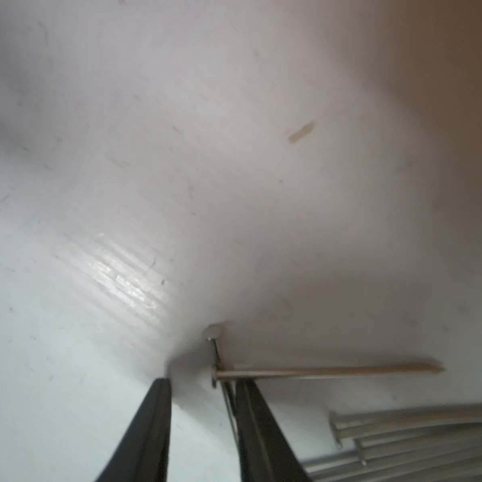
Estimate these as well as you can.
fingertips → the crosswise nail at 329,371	42 millimeters
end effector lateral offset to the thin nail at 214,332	4 millimeters right
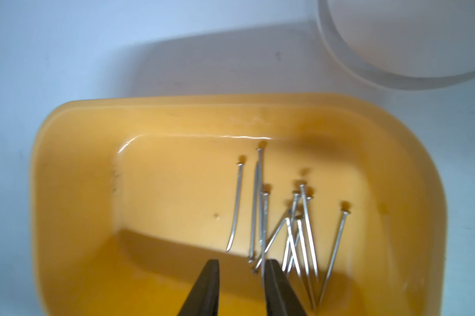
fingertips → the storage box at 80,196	157 millimeters
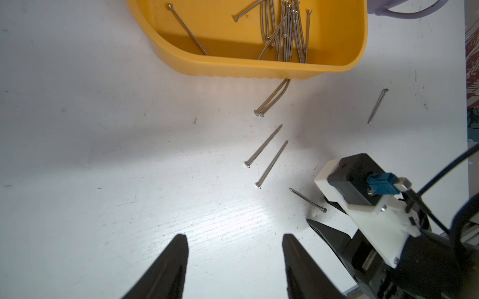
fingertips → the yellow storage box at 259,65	128 millimeters
